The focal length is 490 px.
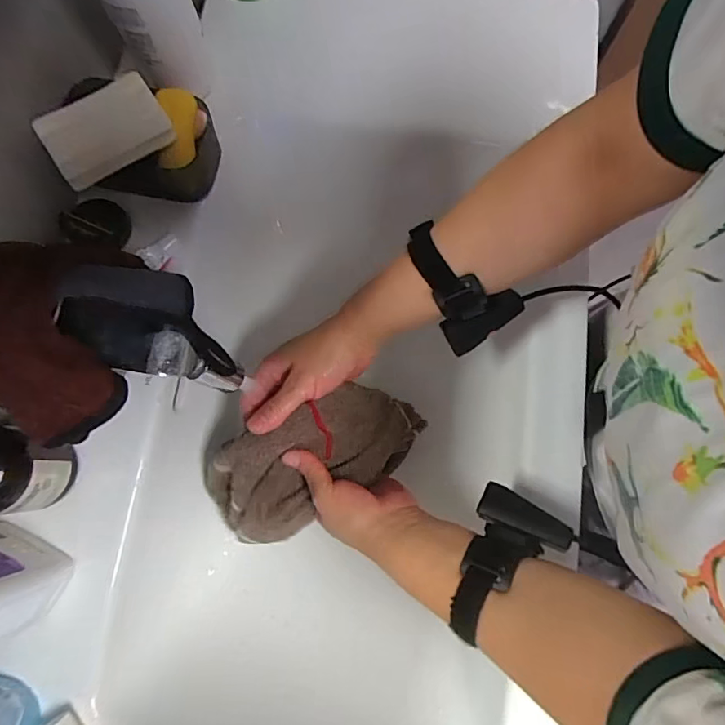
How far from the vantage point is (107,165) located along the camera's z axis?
0.43 meters

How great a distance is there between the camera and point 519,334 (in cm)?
48.6

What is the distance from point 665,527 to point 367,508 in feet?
0.77

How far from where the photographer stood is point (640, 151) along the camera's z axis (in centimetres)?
28.0

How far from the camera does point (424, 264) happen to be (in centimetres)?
37.7

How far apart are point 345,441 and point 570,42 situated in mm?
532

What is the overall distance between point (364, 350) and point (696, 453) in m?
0.25

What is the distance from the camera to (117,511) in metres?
0.46

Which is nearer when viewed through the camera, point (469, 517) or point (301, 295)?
point (469, 517)

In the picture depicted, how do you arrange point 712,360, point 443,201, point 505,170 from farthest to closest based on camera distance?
point 443,201 > point 505,170 > point 712,360

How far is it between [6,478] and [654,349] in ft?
1.44

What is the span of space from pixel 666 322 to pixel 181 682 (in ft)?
1.56

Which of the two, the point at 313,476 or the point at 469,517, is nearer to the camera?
the point at 313,476

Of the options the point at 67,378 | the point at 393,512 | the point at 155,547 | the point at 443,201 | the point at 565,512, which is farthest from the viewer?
the point at 443,201

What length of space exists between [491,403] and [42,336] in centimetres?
39.5

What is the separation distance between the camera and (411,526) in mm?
386

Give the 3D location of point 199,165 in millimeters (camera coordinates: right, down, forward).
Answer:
(-164, -199, 493)

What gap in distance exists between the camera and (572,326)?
18.26 inches

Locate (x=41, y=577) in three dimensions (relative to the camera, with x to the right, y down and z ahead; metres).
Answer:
(-0.246, 0.165, 0.374)

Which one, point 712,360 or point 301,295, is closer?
point 712,360

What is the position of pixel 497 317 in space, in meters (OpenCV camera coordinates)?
(0.115, -0.039, 0.417)

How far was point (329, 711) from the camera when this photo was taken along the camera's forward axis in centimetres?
44.2

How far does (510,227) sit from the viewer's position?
0.34m
